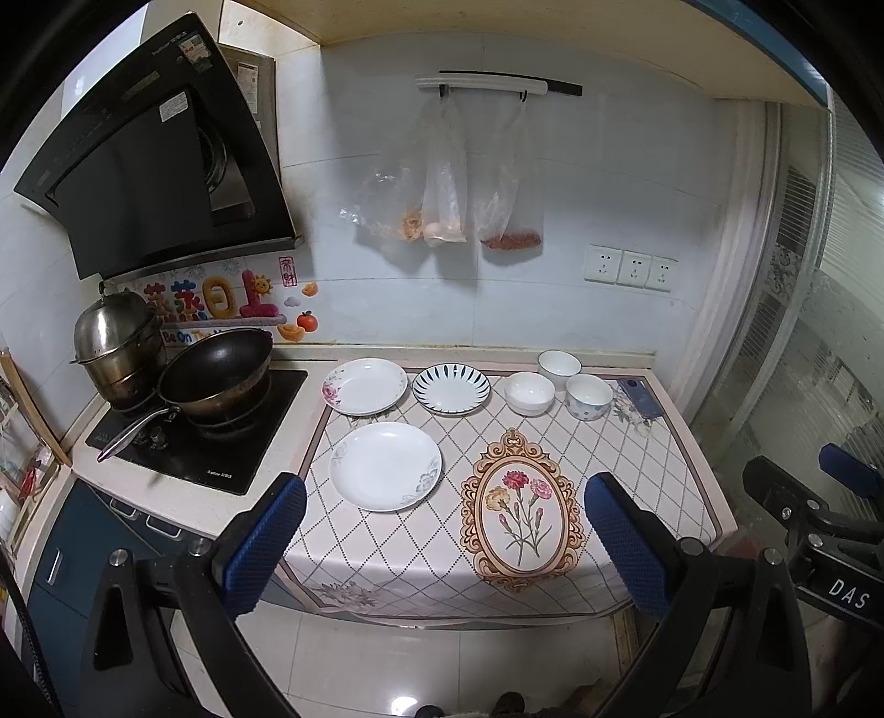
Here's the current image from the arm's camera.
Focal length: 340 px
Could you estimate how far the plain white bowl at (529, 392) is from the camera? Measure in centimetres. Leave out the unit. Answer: 76.3
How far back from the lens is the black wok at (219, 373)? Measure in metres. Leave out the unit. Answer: 0.743
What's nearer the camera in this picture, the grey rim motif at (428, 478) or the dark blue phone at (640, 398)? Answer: grey rim motif
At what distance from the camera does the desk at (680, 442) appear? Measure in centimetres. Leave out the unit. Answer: 65.8
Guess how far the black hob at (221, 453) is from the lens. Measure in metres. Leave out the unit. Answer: 0.620
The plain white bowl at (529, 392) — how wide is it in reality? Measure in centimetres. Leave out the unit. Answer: 11.8
